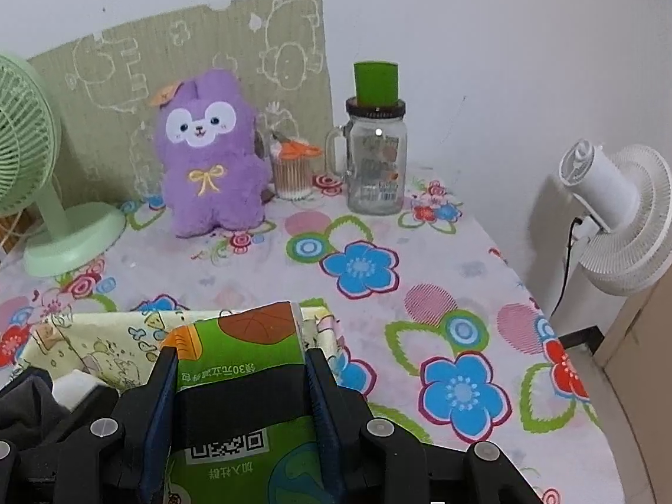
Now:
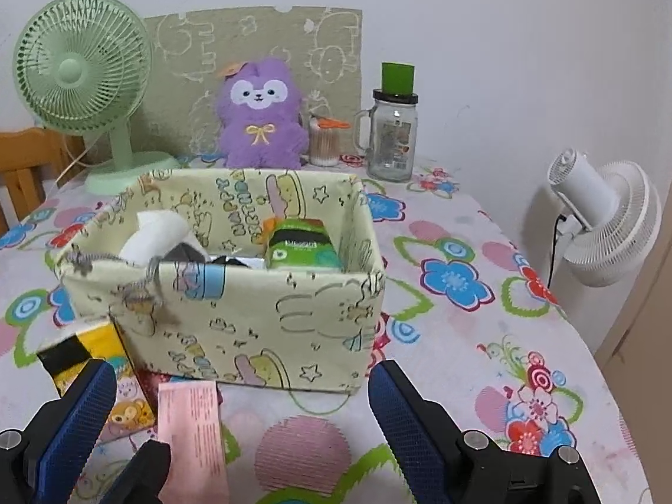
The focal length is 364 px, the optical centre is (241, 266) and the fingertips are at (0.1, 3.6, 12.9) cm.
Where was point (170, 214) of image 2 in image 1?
[78, 378]
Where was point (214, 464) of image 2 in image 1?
out of view
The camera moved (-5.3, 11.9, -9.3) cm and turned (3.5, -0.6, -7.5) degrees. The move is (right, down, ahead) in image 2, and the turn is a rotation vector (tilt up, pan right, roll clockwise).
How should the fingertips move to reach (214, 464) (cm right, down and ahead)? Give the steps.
Same point in image 1: out of view, so can't triangulate
Estimated depth ≈ 18.6 cm
Right of the camera ≈ -1.5 cm
Down from the camera ≈ 11.3 cm
Offset = (right, down, depth) - fingertips = (-1.5, 11.3, 18.6) - (0.1, 3.6, 12.9) = (-1.6, 7.7, 5.7) cm
Between the fingers? no
